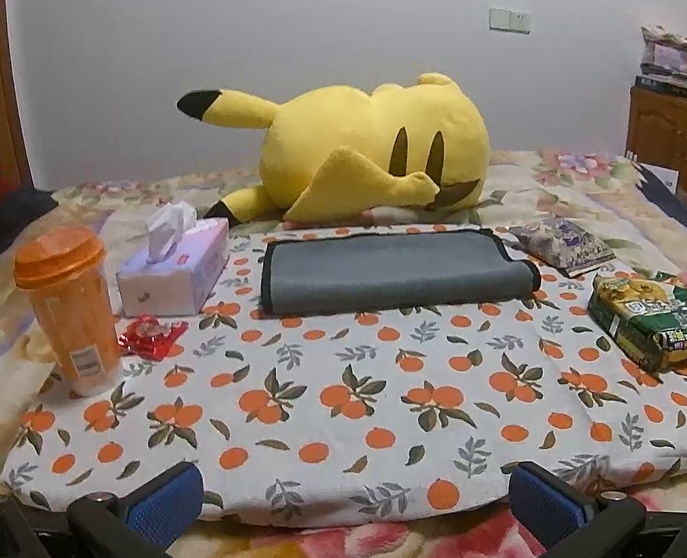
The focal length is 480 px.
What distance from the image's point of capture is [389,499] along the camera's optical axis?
0.28 m

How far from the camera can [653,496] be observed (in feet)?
0.92

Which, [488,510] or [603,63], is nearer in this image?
[488,510]

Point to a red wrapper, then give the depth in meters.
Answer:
(150, 334), 0.443 meters

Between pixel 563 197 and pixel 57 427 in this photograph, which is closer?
pixel 57 427

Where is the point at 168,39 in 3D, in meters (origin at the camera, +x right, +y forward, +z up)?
(-0.664, 1.578, 0.940)

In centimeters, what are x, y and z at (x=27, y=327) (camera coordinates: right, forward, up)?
(-40.0, 50.7, -4.5)

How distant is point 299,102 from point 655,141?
1.61 meters

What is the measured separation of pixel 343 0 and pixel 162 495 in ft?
6.02

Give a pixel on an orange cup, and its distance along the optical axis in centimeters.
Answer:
[65,305], 33.4 centimeters

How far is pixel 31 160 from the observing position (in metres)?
1.71

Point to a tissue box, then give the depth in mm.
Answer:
[173,281], 479 mm

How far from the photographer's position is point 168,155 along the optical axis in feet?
5.87

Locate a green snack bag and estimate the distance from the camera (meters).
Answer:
[658, 320], 0.390 meters

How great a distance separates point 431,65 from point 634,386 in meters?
1.64

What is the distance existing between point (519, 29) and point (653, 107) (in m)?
0.63

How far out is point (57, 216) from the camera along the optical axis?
0.82 m

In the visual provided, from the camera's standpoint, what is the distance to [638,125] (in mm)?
1719

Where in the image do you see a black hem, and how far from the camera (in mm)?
(266, 281), 514 mm

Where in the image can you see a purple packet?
(561, 247)

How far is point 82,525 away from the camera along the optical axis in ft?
0.24

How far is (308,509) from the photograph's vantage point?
0.903ft

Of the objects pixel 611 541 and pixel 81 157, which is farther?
pixel 81 157
